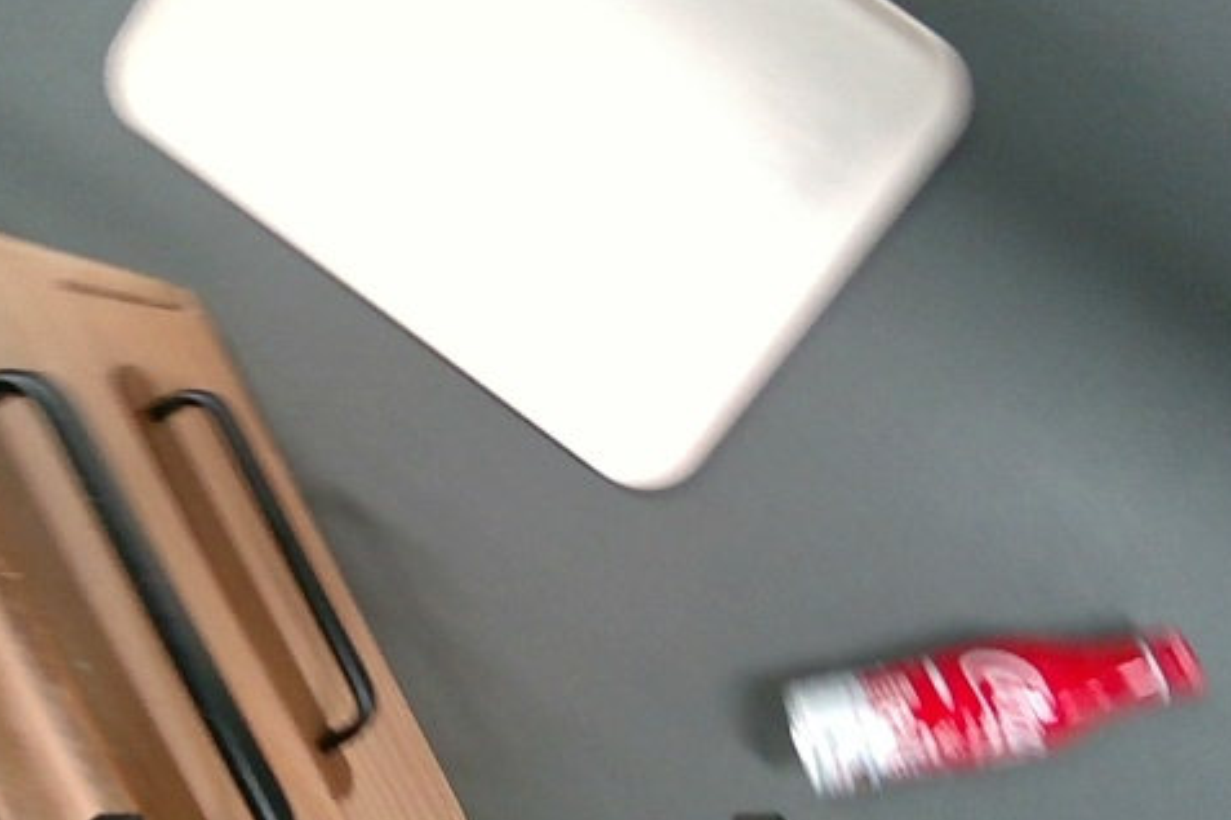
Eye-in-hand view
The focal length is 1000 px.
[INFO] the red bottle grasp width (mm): 60
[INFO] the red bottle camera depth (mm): 483
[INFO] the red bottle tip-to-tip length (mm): 200
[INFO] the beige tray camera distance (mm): 511
